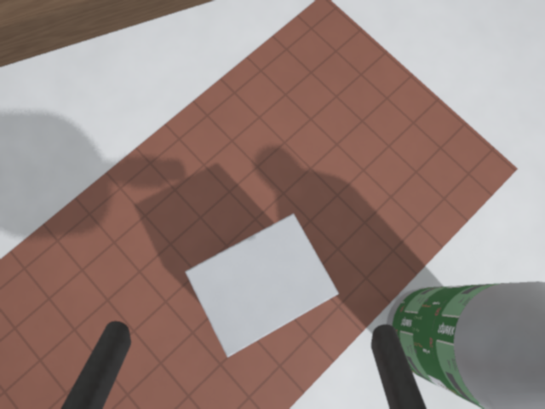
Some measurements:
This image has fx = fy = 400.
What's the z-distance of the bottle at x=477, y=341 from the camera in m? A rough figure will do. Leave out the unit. 0.19
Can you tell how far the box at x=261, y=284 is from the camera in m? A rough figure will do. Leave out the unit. 0.24
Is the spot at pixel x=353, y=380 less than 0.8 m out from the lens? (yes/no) Yes.
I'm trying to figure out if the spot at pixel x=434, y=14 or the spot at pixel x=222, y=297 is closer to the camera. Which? spot at pixel x=222, y=297
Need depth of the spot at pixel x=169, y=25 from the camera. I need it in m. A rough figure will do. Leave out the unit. 0.38
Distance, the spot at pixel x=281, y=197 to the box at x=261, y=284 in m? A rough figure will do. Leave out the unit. 0.12
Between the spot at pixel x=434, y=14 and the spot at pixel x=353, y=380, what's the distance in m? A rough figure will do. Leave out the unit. 0.34
